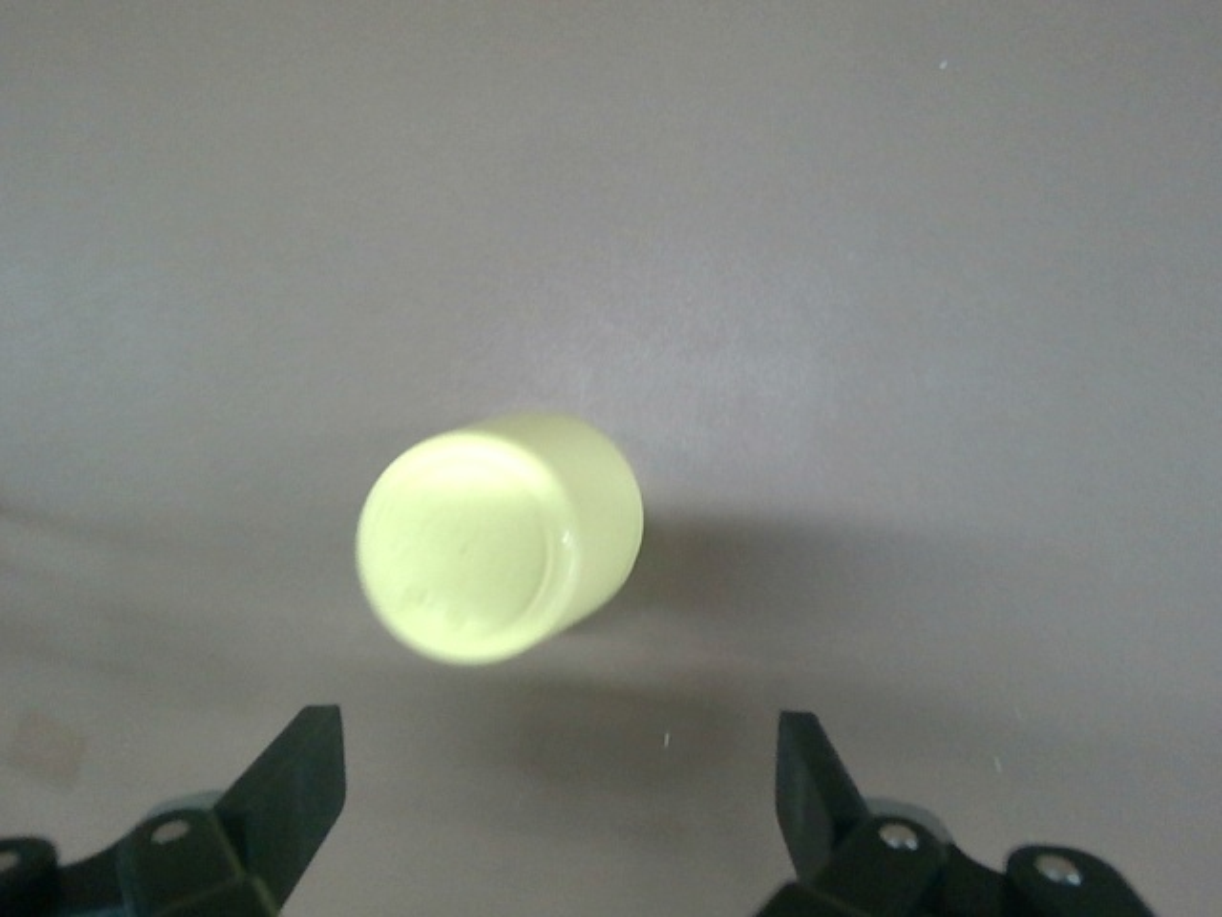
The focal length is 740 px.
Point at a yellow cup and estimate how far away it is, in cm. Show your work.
Position in the image: (499, 530)
Opposite edges: (449, 433), (550, 634)
Size in pixels = sqrt((550 - 449)^2 + (634 - 433)^2) = 225 px
Real size: about 5.4 cm
Distance from the camera = focal length * real size / size in pixels = 740 * 5.4 / 225 = 17.8 cm
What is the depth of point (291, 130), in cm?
26.9
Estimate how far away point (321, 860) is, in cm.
26.8
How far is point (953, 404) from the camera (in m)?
0.246
